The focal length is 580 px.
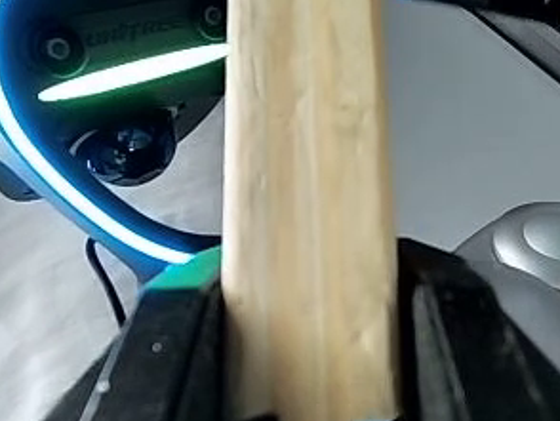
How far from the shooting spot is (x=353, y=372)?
7.4cm

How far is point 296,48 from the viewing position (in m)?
0.090

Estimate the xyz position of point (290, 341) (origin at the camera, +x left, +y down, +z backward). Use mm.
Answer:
(-1, 17, -75)

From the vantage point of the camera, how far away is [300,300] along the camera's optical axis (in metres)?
0.077

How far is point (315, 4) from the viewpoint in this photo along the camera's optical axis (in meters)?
0.091

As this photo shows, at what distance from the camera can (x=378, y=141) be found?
83 mm

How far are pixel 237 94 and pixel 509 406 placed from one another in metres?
0.058

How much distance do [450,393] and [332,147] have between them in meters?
0.038

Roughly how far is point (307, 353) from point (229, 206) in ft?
0.077

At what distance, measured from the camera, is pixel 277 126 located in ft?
0.280

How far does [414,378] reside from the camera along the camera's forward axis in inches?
2.82

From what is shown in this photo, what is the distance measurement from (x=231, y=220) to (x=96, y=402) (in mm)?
29

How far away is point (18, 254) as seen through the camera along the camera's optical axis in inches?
16.39

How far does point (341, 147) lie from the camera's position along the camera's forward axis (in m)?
0.083

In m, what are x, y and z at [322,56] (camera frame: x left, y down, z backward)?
(-0.007, -0.023, -0.088)

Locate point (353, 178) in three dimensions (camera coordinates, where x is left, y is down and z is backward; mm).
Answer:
(-10, -5, -81)

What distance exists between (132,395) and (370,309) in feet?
0.101
